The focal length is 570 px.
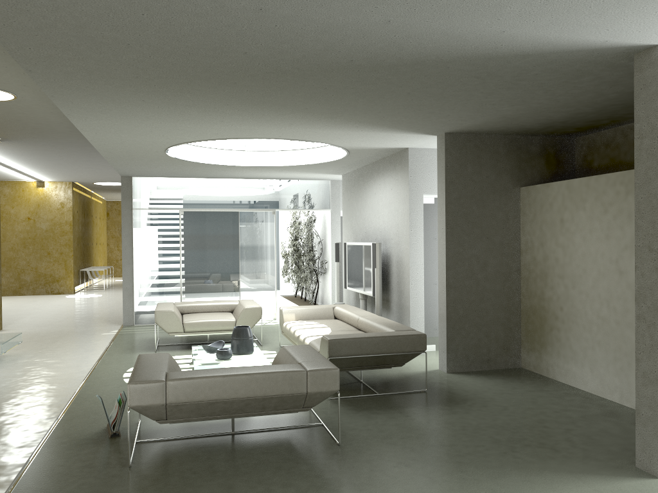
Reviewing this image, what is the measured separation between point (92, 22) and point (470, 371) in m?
5.18

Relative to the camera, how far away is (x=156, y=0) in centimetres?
280

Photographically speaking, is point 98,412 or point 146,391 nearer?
point 146,391

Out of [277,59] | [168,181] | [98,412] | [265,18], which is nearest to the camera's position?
[265,18]

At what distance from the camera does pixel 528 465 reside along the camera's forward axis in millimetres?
3781

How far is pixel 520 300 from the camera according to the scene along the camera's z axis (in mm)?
6633

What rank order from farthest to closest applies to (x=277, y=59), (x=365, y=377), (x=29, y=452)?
(x=365, y=377), (x=29, y=452), (x=277, y=59)

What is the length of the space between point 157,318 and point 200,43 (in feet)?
16.9

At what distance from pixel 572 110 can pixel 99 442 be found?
4975mm

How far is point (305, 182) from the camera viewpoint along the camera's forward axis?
36.4ft

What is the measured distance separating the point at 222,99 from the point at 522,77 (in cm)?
240

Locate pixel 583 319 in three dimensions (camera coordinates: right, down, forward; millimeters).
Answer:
(2502, 718, 5610)

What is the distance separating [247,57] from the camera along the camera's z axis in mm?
3687

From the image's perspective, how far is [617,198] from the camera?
5.15 m

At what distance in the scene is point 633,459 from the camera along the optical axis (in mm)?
3870

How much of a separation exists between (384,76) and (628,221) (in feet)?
8.55

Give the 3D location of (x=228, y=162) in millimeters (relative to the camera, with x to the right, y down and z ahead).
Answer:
(-1561, -1312, 8846)

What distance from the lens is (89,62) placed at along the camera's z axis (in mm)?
3759

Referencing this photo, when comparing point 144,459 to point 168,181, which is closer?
point 144,459

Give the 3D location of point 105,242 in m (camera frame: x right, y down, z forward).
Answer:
(-9.34, -0.15, 23.76)

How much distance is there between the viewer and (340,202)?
11.3 metres

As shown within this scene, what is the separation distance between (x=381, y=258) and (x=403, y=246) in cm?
34

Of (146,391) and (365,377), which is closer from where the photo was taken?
(146,391)
